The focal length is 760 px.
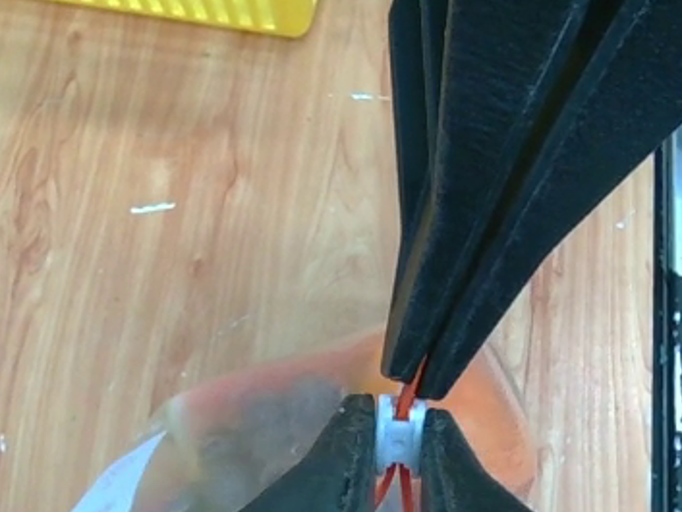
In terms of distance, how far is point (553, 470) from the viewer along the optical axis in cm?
38.1

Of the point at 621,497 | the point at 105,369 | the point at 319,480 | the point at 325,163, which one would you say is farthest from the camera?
the point at 325,163

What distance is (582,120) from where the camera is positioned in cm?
10.2

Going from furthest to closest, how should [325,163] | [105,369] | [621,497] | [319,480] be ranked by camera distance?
[325,163] → [105,369] → [621,497] → [319,480]

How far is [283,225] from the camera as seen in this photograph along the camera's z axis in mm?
447

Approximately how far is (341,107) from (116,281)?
0.552 feet

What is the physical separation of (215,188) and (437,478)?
1.235ft

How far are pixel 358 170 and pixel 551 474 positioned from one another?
206 mm

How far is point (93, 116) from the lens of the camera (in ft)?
1.595

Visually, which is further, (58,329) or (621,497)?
(58,329)

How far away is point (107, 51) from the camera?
19.77 inches

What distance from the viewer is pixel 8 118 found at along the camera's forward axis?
19.35 inches

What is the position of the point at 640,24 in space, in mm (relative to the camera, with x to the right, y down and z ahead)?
(36, -28, 91)

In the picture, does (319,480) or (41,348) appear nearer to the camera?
(319,480)

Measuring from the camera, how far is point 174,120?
47.9 centimetres

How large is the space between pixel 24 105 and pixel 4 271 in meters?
0.110

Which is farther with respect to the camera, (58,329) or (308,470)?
(58,329)

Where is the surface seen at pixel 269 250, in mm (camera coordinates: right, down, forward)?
(-41, -3, 442)

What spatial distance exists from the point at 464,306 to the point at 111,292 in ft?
1.154

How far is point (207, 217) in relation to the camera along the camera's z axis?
0.454 m

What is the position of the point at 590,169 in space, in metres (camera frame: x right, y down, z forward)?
(0.036, -0.012, 0.107)

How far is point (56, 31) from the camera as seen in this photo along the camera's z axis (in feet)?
1.678

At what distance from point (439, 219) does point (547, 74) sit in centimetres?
2.7
